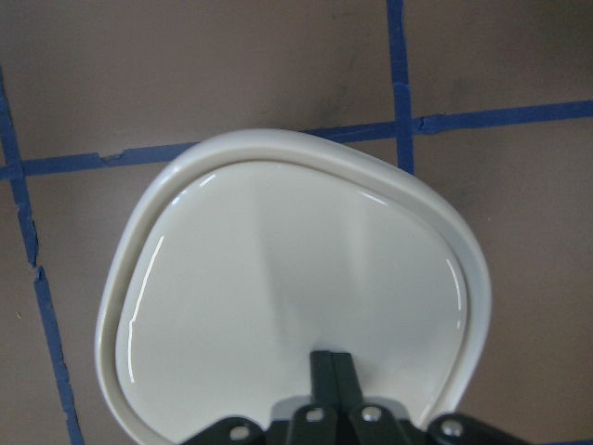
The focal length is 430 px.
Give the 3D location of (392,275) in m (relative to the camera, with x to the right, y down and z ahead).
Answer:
(0.035, 0.019, 0.156)

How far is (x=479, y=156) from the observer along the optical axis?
26.5 cm

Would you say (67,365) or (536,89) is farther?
(67,365)

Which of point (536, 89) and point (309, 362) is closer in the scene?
point (309, 362)

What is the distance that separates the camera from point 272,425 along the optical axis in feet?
0.36

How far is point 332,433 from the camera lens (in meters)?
0.10

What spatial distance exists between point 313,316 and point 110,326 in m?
0.08

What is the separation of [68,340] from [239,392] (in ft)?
0.61

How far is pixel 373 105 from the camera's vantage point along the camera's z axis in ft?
0.85

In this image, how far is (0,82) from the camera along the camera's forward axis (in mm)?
258

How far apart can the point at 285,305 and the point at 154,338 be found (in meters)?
0.05

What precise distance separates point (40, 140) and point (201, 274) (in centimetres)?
17.6

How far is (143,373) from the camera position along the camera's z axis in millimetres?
165

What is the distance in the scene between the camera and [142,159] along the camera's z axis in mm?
268

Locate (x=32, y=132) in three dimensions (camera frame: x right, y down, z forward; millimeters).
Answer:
(-163, -56, 265)

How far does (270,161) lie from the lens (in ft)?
0.51

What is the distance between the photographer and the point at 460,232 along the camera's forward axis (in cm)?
15.2

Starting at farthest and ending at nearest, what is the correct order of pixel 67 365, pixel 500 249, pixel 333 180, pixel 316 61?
pixel 67 365 > pixel 500 249 > pixel 316 61 > pixel 333 180

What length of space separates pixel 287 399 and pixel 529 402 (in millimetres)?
256

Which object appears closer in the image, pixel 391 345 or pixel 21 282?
pixel 391 345

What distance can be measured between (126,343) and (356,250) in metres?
0.09

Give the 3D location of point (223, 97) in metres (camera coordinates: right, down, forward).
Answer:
(-0.044, -0.076, 0.259)

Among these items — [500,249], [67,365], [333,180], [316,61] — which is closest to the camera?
[333,180]
